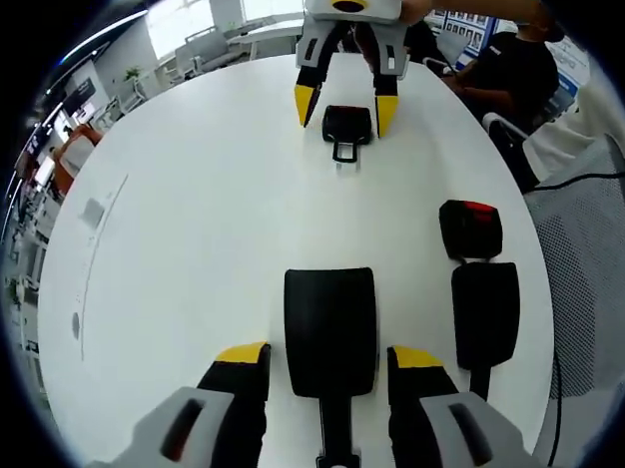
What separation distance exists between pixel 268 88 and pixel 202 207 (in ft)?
0.814

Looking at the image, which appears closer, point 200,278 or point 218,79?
point 200,278

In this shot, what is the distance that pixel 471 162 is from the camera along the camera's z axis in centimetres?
18.9

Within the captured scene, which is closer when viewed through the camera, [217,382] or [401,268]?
[217,382]

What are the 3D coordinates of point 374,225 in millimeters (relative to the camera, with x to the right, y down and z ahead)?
(47, -7, 156)

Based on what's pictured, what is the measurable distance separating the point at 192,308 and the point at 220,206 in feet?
0.297

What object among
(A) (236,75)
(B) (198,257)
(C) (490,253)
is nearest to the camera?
(C) (490,253)

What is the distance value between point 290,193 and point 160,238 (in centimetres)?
13.3

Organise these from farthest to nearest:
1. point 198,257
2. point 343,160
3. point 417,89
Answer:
point 417,89, point 343,160, point 198,257

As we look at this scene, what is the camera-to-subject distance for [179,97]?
0.352 m

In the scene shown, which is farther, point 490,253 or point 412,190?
point 412,190

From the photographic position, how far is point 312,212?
6.49 inches

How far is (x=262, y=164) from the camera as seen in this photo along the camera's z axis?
0.195 m

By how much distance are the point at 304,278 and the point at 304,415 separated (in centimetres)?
9.2

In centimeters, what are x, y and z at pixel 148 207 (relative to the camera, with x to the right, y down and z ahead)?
(-18.8, -3.4, 18.7)

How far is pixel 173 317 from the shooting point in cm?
13.1

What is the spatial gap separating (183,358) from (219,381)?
8.7 cm

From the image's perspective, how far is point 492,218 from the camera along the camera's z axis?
0.118 meters

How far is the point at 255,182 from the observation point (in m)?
0.184

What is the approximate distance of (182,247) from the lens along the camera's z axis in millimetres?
158

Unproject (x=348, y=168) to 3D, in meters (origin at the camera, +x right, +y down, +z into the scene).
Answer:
(0.033, -0.060, 0.185)

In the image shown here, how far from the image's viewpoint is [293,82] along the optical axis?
11.62 inches

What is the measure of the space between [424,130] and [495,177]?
0.352ft
